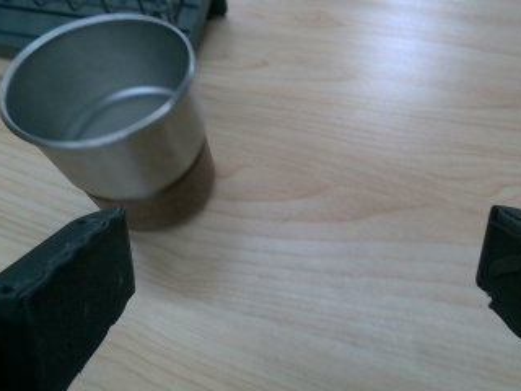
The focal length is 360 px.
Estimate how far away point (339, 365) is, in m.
0.160
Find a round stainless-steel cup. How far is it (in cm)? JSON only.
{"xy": [96, 100], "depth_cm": 18.5}
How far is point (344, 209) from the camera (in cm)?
20.2
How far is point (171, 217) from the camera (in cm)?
18.9
